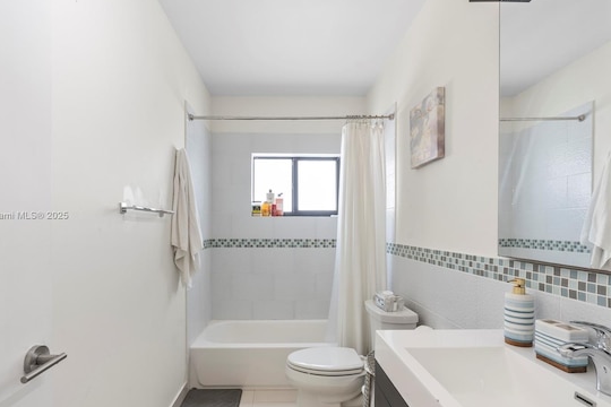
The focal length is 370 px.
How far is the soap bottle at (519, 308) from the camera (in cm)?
109.6
